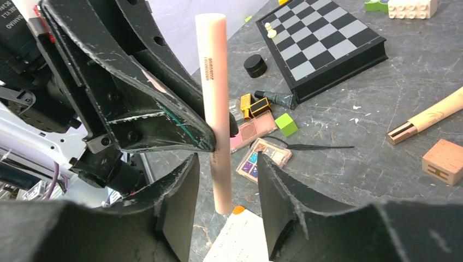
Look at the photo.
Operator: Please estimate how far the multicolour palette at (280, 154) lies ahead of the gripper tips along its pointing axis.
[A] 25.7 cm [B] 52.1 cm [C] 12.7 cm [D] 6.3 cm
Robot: [C] 12.7 cm
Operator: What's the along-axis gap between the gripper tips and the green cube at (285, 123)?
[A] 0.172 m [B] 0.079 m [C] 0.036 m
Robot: [A] 0.172 m
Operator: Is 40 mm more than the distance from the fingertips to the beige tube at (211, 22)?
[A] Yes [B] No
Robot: [B] No
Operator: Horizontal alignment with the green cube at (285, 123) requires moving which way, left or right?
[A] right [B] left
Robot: [A] right
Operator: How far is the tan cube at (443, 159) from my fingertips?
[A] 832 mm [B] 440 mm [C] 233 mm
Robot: [C] 233 mm
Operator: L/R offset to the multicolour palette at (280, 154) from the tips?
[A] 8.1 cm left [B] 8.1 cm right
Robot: [B] 8.1 cm right
